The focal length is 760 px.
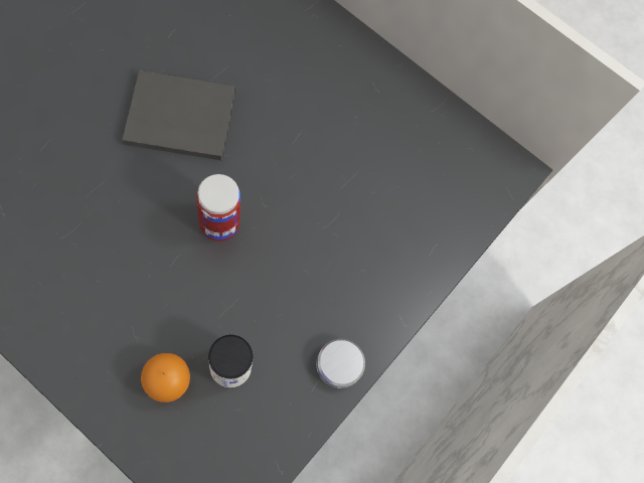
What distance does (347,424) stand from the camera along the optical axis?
76.90 inches

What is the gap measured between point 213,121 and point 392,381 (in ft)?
2.916

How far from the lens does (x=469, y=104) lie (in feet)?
5.191

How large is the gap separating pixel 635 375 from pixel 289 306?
115.3 centimetres

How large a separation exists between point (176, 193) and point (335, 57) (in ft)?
1.456

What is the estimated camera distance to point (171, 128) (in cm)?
146.9

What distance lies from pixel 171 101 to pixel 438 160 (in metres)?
0.543

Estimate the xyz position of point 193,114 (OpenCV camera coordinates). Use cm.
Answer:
(-25.2, -25.0, 148.4)

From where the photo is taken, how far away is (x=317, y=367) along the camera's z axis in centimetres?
135.3

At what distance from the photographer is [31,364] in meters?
1.315

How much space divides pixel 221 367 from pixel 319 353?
19.2 cm

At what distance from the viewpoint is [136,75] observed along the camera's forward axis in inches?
59.84

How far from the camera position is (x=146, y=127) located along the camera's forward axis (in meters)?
1.464

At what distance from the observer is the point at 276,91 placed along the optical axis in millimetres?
1544

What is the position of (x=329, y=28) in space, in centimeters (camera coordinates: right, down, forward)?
(1.6, -44.9, 160.6)

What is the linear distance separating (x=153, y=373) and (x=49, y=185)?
1.429 feet

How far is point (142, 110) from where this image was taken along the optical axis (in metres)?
1.474

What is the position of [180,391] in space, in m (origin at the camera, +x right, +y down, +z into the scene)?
(-0.239, 0.255, 1.277)
